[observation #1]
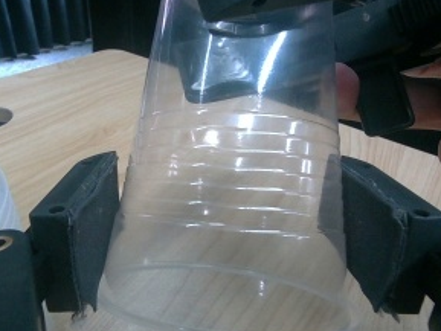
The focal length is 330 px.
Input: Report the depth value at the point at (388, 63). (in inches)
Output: approx. 5.3 inches
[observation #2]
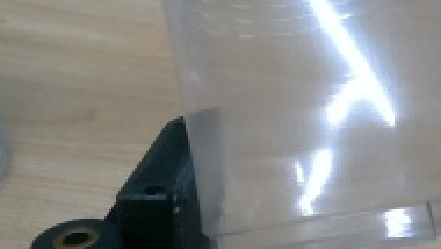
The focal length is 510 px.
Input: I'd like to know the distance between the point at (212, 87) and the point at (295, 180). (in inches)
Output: approx. 0.7 inches
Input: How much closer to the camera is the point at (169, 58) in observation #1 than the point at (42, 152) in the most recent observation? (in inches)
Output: 5.3 inches
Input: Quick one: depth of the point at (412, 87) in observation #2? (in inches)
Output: approx. 2.7 inches
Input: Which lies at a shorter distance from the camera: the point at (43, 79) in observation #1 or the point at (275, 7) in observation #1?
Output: the point at (275, 7) in observation #1
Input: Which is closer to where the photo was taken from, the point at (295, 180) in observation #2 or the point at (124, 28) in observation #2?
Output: the point at (295, 180) in observation #2
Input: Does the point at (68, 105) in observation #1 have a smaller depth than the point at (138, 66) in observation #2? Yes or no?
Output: no
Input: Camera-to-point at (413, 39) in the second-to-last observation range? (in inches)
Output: approx. 5.1 inches
